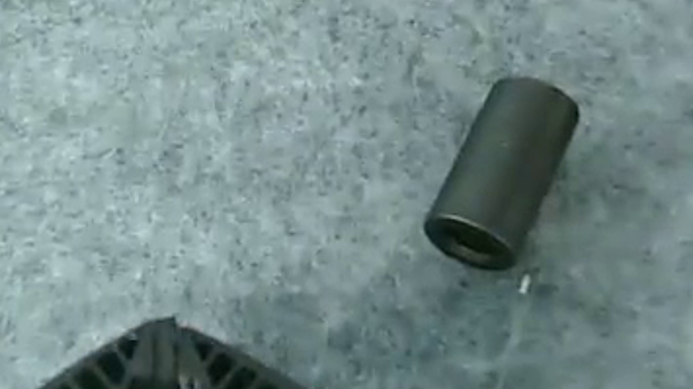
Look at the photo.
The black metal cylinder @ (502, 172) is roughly 1.7 cm across.
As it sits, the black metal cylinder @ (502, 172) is 1.6 cm tall.
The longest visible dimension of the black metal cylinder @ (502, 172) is 3.7 cm.
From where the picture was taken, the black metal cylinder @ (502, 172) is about 16.1 cm away.
